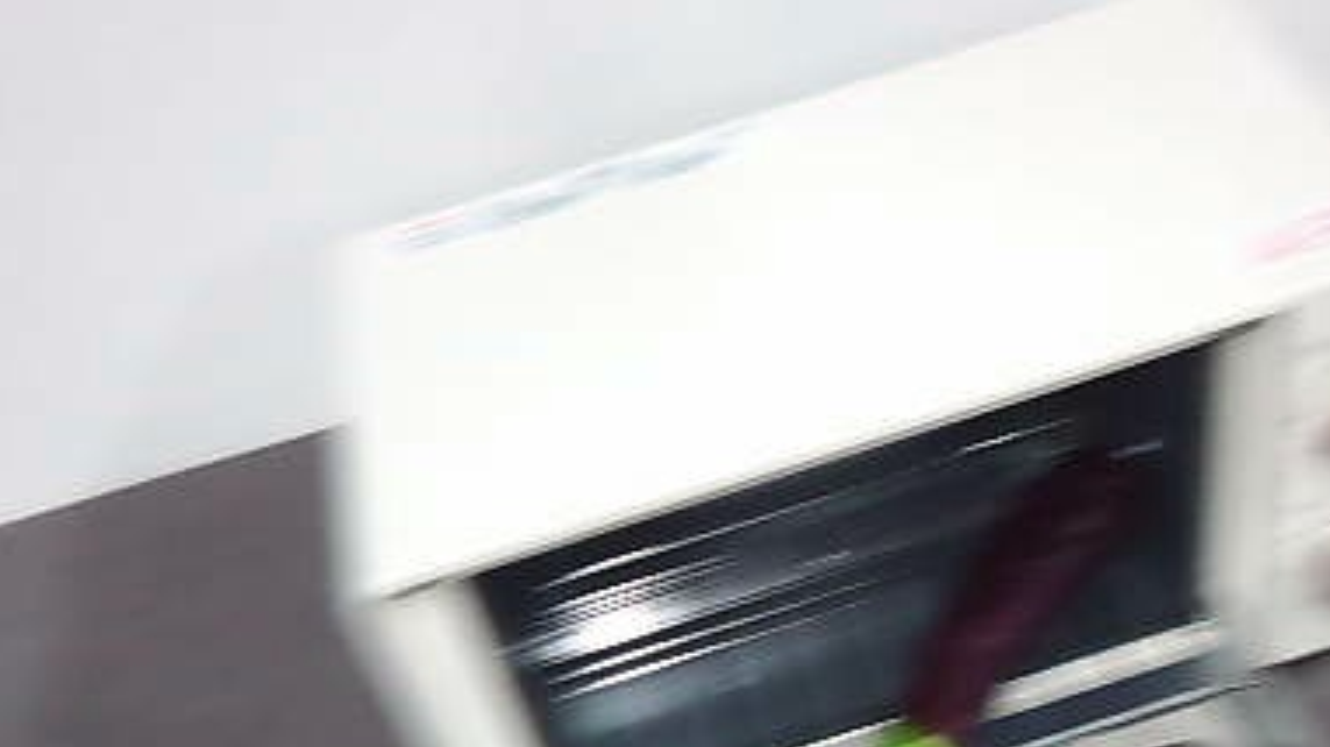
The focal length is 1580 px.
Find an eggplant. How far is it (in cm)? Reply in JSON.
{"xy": [1069, 514], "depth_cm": 56.2}
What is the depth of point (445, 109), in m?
0.789
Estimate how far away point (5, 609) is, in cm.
83.8
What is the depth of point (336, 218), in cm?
81.5
